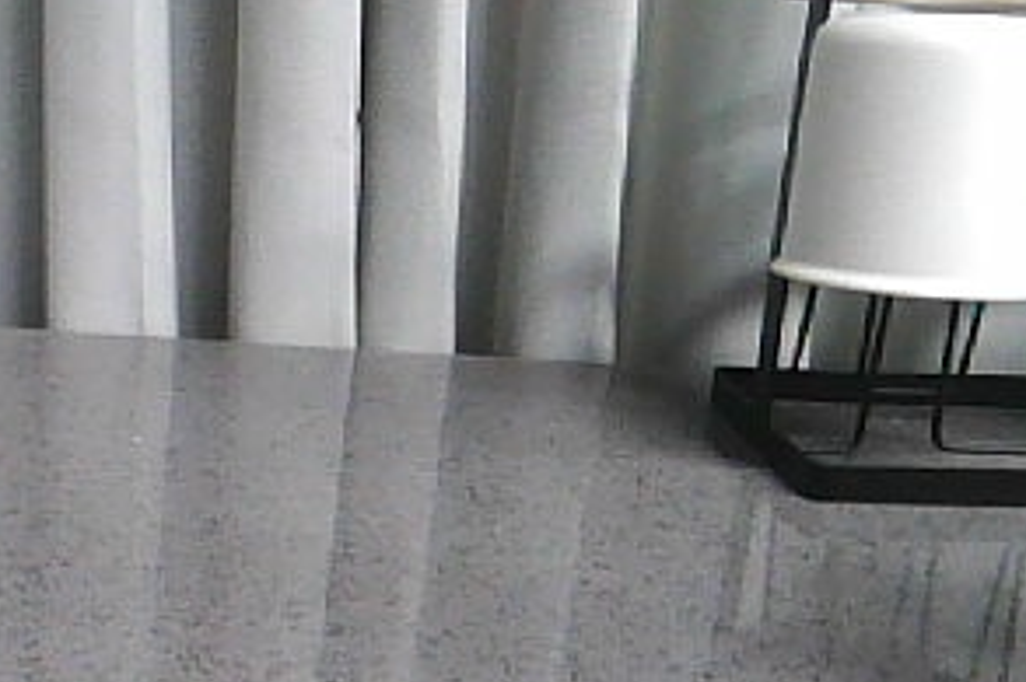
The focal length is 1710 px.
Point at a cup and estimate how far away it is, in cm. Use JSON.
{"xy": [940, 120], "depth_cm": 54.7}
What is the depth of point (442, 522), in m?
0.56
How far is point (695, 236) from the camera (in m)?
0.77
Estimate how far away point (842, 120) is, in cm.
56.7
